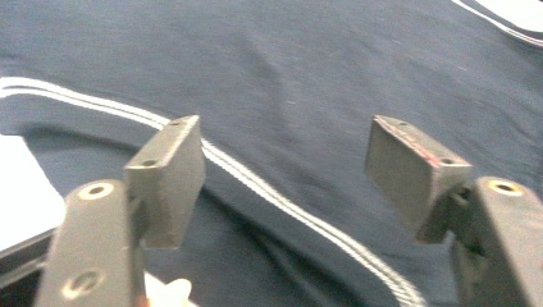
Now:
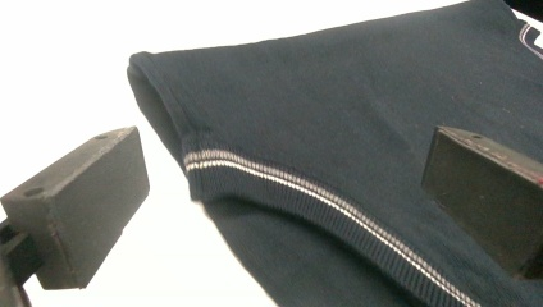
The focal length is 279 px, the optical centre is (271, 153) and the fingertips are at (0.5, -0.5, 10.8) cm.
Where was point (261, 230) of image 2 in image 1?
[89, 163]
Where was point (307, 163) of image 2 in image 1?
[155, 94]
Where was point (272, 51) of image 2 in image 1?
out of view
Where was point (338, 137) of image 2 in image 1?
[203, 71]
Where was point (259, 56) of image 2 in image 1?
out of view
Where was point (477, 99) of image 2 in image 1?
[371, 32]
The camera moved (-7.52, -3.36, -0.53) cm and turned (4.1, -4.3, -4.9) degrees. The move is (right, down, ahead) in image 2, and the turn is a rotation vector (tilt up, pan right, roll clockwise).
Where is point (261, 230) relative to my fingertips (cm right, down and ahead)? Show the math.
Match in image 1: (89, 163)
Lens distortion: small
With the camera's turn undone = (89, 163) rotated by (-4.1, 4.3, 4.9) degrees = (116, 168)
Disparity in x = 116 - 261 = -145 px
Pixels from centre = 116 - 271 = -155 px
Depth = (focal length * move right - pixels from centre * move ahead) / disparity = (279 * (-7.52) - (-155) * (-0.53)) / (-145) = (-2098.08 - 82.15) / (-145) = -2180.23 / (-145) = 15.0 cm
Right of the camera = (x - centre x) * depth / focal length = (261 - 271) * 15.0 / 279 = -0.5 cm
Down from the camera = (y - centre y) * depth / focal length = (230 - 153) * 15.0 / 279 = 4.1 cm
Offset = (right, down, depth) - fingertips = (-0.5, 4.1, 15.0) - (0.5, -0.5, 10.8) = (-1.0, 4.6, 4.2) cm
Between the fingers? no
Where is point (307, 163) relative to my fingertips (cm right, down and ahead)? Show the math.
Match in image 1: (155, 94)
Lens distortion: small
With the camera's turn undone = (155, 94) rotated by (-4.1, 4.3, 4.9) degrees = (185, 107)
Disparity in x = 185 - 307 = -122 px
Pixels from centre = 185 - 271 = -86 px
Depth = (focal length * move right - pixels from centre * move ahead) / disparity = (279 * (-7.52) - (-86) * (-0.53)) / (-122) = (-2098.08 - 45.58) / (-122) = -2143.66 / (-122) = 17.6 cm
Right of the camera = (x - centre x) * depth / focal length = (307 - 271) * 17.6 / 279 = 2.3 cm
Down from the camera = (y - centre y) * depth / focal length = (163 - 153) * 17.6 / 279 = 0.6 cm
Offset = (right, down, depth) - fingertips = (2.3, 0.6, 17.6) - (0.5, -0.5, 10.8) = (1.8, 1.1, 6.8) cm
Between the fingers? no
